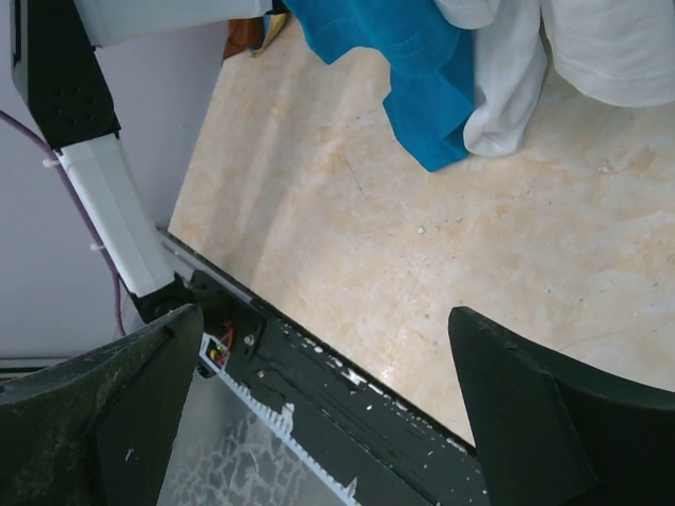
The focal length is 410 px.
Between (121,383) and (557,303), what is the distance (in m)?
0.347

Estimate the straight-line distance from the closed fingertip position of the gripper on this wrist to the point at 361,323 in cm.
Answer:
32.8

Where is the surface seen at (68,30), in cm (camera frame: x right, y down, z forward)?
(-21.4, -18.0, 32.4)

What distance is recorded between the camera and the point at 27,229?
0.675 metres

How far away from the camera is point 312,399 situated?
0.495 metres

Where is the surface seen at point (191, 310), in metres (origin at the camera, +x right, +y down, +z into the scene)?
(-0.049, 0.018, 0.138)

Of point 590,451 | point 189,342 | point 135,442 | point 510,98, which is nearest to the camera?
point 590,451

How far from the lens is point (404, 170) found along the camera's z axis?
1.525 ft

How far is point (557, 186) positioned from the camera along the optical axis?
1.184 ft

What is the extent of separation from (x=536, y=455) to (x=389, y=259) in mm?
375

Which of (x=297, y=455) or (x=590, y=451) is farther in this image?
(x=297, y=455)

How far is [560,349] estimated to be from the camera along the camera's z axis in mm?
340

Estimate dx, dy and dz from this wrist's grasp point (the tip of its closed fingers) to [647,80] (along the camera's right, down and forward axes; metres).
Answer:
(0.143, -0.099, 0.035)

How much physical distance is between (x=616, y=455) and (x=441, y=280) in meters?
0.358

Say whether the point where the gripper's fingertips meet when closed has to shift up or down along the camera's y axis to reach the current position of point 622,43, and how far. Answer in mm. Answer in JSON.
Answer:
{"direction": "up", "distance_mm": 108}

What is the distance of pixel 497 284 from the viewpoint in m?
0.381

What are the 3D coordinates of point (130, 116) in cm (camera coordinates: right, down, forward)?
(-36.1, -24.4, 71.3)

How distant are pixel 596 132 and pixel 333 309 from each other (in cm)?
31.9

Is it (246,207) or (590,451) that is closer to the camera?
(590,451)

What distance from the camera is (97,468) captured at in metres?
0.081

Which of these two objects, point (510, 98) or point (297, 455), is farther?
point (297, 455)

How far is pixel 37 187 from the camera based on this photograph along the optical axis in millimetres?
664

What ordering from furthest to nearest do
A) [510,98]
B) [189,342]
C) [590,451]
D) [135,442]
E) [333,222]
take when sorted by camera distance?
[333,222] → [510,98] → [189,342] → [135,442] → [590,451]

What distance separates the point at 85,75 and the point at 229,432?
46.6 cm

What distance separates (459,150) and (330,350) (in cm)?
26.8

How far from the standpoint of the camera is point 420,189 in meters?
0.449

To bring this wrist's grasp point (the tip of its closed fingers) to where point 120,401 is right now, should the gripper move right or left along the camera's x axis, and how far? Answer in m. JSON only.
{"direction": "left", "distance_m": 0.044}
